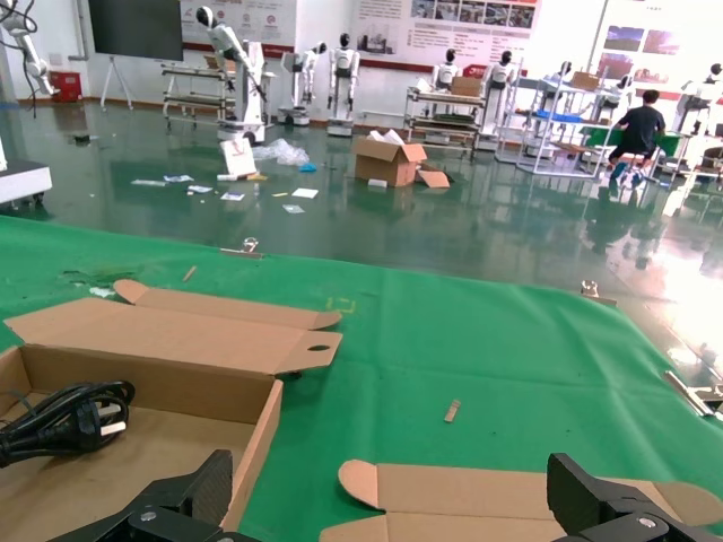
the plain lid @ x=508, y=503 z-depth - 1.1 ft
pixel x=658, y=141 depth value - 15.5 ft
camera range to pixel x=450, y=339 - 1.9 ft
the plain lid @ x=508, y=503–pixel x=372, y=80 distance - 19.7 ft
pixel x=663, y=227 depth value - 12.3 ft
